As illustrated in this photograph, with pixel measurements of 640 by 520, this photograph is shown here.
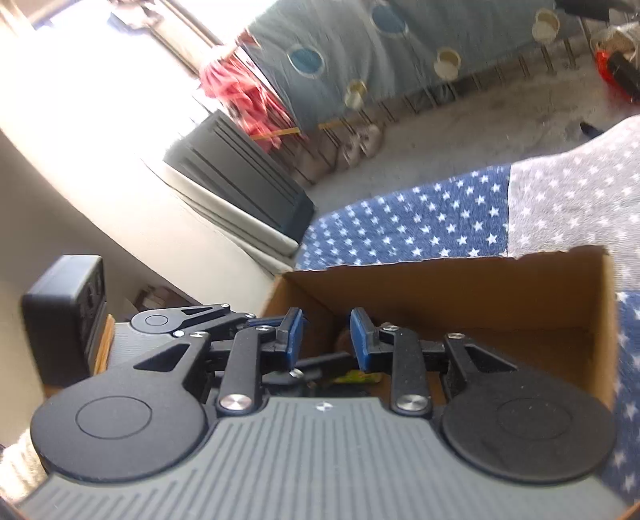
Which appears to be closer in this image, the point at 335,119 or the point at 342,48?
the point at 342,48

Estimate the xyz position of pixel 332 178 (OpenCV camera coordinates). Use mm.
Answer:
(51, -438, 1860)

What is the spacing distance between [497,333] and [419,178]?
1162 mm

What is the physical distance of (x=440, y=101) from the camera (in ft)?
4.944

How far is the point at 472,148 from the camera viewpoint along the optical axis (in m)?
1.179

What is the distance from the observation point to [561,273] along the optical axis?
0.159 meters

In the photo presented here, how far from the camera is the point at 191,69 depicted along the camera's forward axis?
1.905 meters

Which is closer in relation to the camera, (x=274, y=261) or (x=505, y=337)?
(x=505, y=337)

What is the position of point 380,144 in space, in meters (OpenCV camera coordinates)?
(0.338, -0.627, 1.722)

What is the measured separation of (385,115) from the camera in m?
1.754

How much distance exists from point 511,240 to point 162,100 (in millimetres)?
2214

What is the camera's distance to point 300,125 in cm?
197.8

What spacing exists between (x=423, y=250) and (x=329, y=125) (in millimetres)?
1748

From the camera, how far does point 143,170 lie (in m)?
1.016

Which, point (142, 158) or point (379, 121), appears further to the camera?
point (379, 121)

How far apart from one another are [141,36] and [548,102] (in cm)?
225.2

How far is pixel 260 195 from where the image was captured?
1.463 metres
